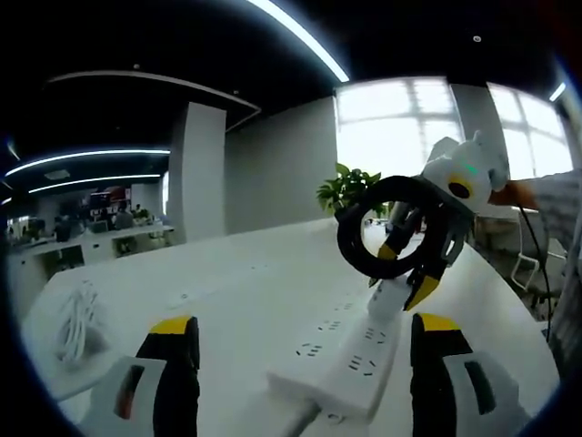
Of the point at 179,266 and the point at 214,120, which lies nearer to the camera? the point at 179,266
How far is the point at 226,313 away from the point at 265,361 (m)? 0.12 meters
which one closer to camera, the point at 265,361 or the point at 269,155? the point at 265,361
What's the distance to the point at 211,197 from the camera position (m)? 2.51 meters
Say which is nearer to the lens: the point at 226,313 or the point at 179,128. the point at 226,313
Determine the distance from the point at 211,197 to the point at 214,120. I need it in m. 1.20 meters
distance from the point at 179,128 to the point at 269,155 (m)? 1.52 meters
